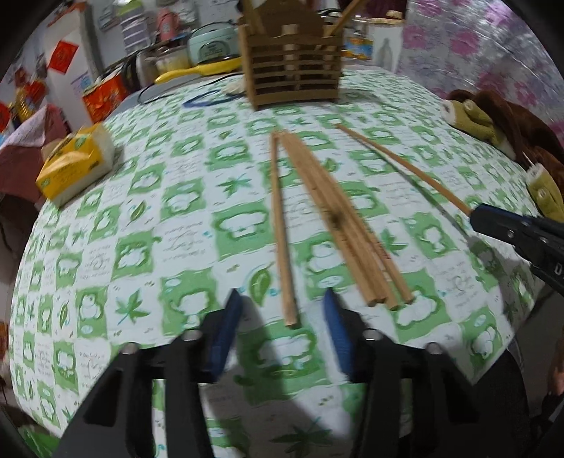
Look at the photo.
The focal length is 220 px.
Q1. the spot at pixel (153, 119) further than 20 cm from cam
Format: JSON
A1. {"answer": true}

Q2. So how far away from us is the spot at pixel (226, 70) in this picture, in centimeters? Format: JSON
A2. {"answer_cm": 48.0}

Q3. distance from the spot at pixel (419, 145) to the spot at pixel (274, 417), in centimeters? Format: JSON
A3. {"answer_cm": 31.6}

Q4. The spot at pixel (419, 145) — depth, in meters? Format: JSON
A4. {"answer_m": 0.223}

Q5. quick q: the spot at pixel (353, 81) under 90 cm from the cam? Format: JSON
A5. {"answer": true}

